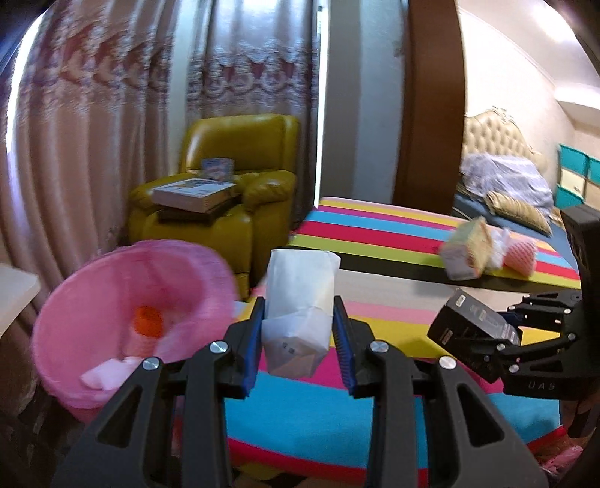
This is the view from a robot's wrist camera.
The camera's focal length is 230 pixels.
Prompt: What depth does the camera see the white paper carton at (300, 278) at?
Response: About 4.3 in

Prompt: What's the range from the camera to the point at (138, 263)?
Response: About 10.7 in

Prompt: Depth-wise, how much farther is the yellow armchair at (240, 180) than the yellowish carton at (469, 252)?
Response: About 44.7 in

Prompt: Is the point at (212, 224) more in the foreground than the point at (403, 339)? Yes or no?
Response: No

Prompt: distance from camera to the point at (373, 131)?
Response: About 43.3 in

